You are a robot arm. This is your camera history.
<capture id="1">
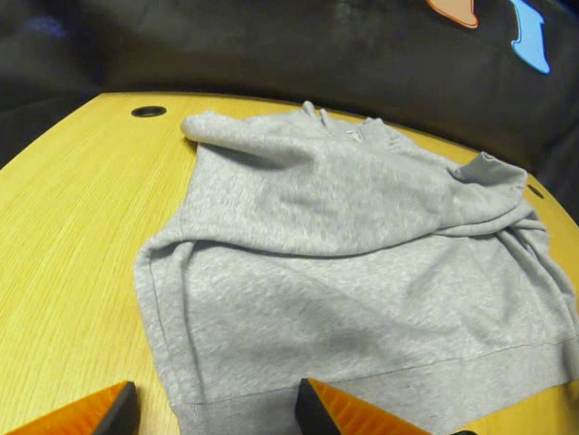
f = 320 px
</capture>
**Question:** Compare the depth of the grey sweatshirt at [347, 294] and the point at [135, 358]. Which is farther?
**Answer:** The grey sweatshirt at [347, 294].

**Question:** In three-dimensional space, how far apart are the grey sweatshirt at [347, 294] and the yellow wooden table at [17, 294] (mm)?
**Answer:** 219 millimeters.

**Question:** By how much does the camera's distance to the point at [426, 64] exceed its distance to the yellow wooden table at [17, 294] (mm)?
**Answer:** 350 millimeters.

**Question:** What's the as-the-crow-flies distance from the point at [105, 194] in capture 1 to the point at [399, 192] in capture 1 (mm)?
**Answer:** 253 millimeters.

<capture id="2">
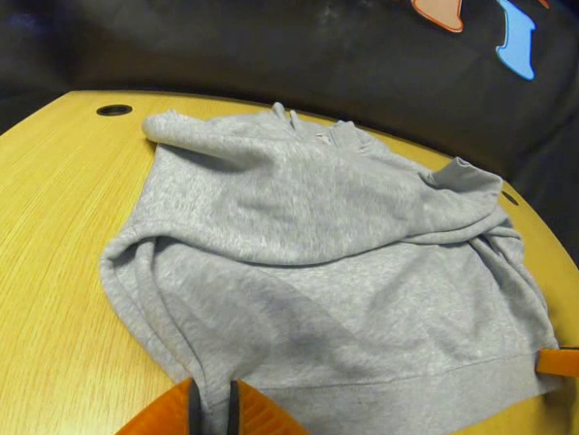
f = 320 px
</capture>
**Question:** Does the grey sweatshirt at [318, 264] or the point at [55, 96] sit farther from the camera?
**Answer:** The point at [55, 96].

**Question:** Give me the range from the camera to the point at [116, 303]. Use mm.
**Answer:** 142 millimeters.

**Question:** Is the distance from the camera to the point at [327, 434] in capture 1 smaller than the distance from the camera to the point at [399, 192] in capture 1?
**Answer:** Yes.

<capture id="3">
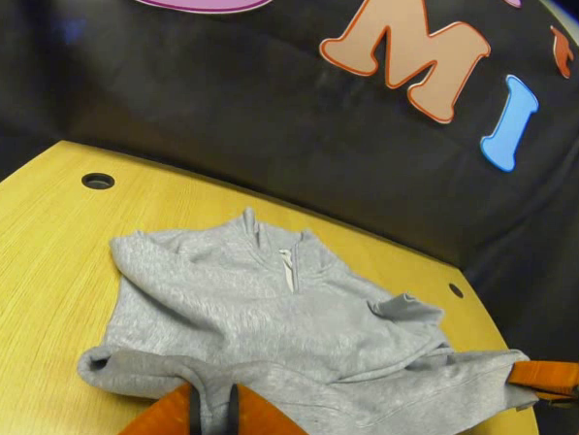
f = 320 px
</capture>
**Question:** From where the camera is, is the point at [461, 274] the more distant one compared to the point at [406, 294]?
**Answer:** Yes.

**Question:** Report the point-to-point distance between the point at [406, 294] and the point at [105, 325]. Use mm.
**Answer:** 353 millimeters.

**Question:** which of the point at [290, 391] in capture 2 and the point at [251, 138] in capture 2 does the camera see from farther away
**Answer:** The point at [251, 138] in capture 2.

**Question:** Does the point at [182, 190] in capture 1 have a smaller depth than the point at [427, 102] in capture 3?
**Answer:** Yes.

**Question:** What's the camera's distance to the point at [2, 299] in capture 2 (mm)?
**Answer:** 118 millimeters.

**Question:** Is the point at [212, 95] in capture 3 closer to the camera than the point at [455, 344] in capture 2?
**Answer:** No.

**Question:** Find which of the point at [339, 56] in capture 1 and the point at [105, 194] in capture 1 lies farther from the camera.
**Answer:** The point at [339, 56] in capture 1.

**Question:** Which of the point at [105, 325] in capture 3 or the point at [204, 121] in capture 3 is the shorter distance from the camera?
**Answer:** The point at [105, 325] in capture 3.

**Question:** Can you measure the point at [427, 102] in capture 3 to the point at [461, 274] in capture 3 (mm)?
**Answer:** 569 millimeters.

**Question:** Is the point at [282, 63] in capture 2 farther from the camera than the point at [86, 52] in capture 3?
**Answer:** Yes.

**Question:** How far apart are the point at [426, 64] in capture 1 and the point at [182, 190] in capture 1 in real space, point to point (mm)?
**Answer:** 530 millimeters.

